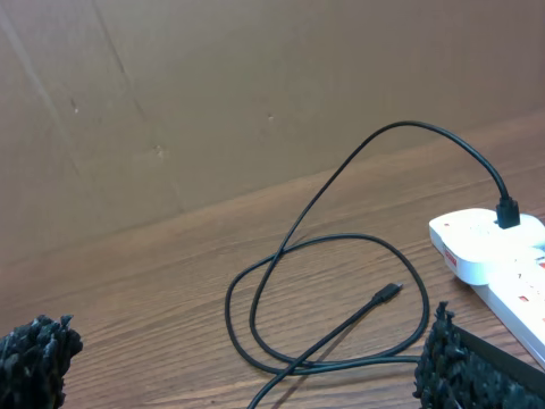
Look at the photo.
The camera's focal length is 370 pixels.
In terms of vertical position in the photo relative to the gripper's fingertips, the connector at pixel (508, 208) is further up.
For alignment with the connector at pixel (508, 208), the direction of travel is right.
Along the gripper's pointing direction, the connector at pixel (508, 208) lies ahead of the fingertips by 17.9 cm.
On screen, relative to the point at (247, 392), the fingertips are higher.
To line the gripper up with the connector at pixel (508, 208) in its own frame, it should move 19.5 cm to the right and 4.7 cm down.
